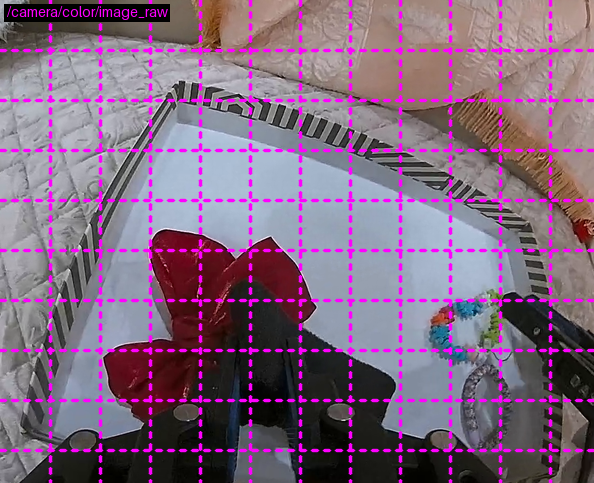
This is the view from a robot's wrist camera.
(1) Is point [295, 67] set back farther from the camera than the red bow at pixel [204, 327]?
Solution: yes
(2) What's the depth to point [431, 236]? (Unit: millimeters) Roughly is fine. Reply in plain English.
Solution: The depth is 254 mm.
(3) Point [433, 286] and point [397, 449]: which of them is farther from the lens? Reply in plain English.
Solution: Point [433, 286] is further.
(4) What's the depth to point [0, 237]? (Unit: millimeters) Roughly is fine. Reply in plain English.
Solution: I'd say 148 mm.
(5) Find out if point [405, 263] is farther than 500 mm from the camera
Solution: no
